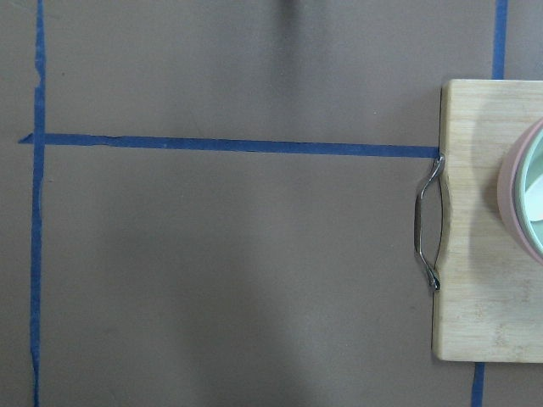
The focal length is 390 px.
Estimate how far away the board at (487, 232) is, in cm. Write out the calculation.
True size ≈ 23.7 cm
Opposite edges: (487, 80), (487, 360)
Size in the image = 360 − 80 = 280 px
Distance from the camera = focal length × true size / size in the image = 390 × 23.7 / 280 = 33.0 cm
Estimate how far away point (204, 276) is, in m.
0.353
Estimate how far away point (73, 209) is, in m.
0.353
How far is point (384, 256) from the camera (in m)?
0.348
